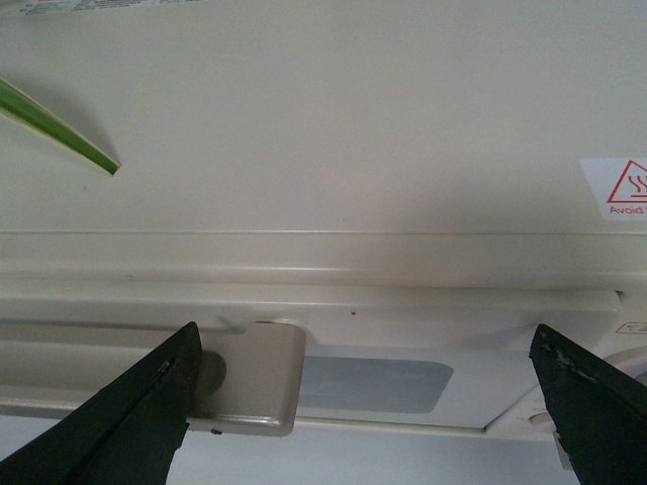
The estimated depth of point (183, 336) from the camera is 94 mm.
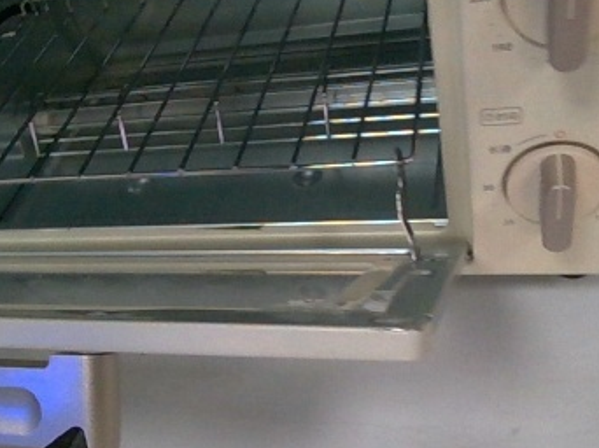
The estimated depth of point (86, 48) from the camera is 469 mm.
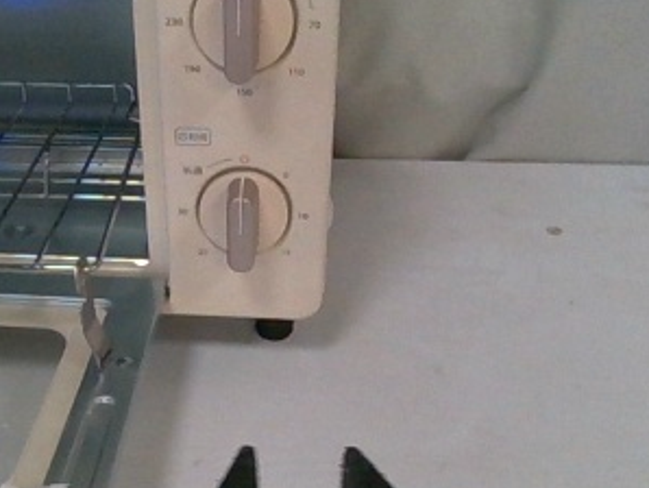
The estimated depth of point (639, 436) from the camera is 358 mm.
